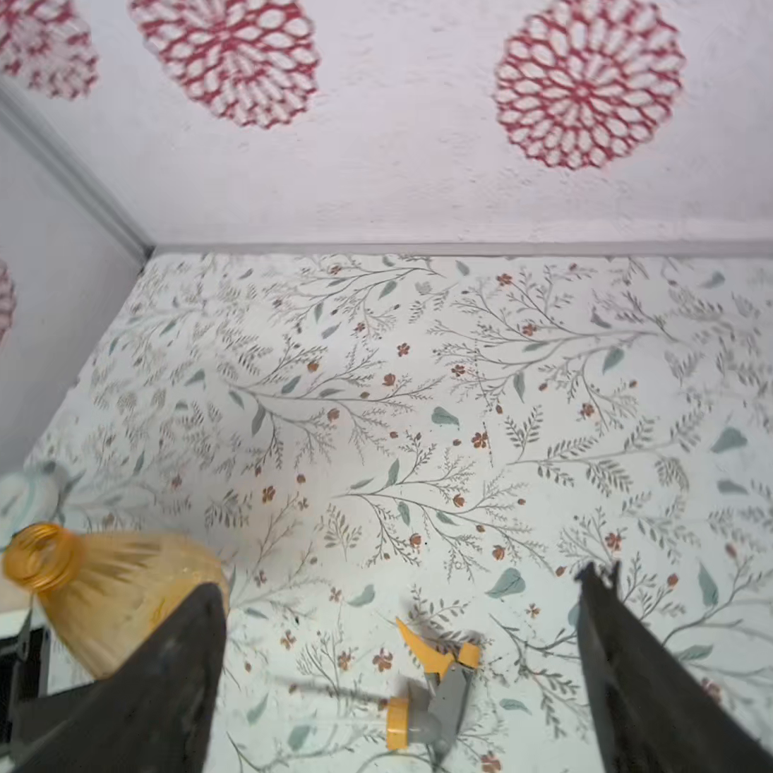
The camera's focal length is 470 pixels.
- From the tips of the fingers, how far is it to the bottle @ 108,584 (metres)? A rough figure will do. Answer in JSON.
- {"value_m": 0.25}
